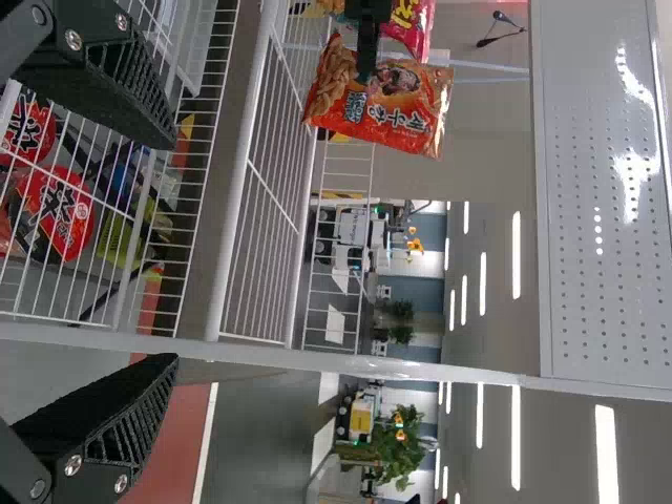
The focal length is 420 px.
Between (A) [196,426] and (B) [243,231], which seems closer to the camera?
(B) [243,231]

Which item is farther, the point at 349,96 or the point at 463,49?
the point at 463,49

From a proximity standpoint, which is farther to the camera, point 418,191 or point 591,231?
point 418,191

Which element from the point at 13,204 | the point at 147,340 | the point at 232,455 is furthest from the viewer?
the point at 232,455

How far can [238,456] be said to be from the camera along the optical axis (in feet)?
9.85

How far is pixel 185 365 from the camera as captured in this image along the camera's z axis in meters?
0.66

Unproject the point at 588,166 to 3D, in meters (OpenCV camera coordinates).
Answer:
(0.364, -0.123, 0.604)

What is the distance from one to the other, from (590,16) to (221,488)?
307.4 cm

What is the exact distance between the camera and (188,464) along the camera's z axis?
226.3cm

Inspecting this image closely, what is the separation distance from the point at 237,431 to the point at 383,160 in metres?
2.19

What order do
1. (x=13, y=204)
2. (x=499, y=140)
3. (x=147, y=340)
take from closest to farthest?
(x=147, y=340) → (x=13, y=204) → (x=499, y=140)

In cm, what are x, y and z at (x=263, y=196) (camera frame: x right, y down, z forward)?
(-8.5, -5.8, 45.7)

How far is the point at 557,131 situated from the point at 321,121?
0.36m

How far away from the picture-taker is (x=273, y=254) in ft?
1.68

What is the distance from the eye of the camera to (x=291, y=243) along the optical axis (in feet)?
1.95

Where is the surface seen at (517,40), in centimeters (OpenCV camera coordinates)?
(77.9, -92.6, 181.0)

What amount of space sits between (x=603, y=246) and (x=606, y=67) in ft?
0.96

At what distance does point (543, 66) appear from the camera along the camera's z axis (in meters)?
0.65

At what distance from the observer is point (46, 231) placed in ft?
1.85

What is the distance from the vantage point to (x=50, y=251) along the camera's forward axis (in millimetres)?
588

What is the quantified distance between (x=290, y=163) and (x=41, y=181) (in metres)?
0.34

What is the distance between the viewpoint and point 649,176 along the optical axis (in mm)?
592

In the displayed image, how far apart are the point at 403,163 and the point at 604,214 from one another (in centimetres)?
154.0
